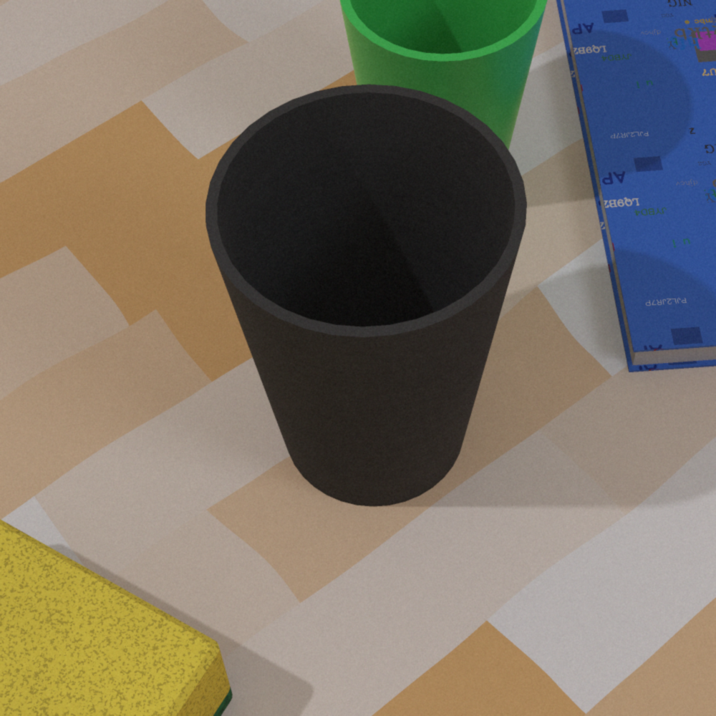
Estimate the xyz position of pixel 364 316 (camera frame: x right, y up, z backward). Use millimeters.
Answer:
(2, 13, -473)

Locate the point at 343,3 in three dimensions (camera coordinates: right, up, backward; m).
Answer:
(-0.004, 0.108, -0.456)

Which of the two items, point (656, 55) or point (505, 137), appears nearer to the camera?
point (505, 137)

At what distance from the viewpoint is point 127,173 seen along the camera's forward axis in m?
0.54

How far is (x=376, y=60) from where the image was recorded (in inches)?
17.87

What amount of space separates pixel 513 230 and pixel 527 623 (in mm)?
127

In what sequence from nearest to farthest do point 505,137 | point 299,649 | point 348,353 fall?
point 348,353
point 299,649
point 505,137

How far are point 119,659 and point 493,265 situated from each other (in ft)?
0.48

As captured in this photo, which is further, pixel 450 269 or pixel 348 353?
pixel 450 269

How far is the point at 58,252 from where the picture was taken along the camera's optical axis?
1.698ft

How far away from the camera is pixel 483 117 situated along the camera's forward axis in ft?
1.55

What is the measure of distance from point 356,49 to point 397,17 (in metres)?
0.04

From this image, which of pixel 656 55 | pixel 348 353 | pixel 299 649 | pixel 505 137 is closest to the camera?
pixel 348 353

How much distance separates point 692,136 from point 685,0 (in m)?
0.07

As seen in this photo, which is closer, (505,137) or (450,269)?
(450,269)

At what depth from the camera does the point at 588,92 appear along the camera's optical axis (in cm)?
53.3

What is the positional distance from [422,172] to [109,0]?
220 millimetres

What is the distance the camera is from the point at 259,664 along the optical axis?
43.3 cm

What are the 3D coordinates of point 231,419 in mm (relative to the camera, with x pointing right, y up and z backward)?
(-41, -20, -479)

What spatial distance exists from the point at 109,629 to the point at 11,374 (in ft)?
0.40

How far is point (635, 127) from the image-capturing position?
0.52 m

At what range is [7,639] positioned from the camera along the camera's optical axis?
399mm

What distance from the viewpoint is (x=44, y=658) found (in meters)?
0.40
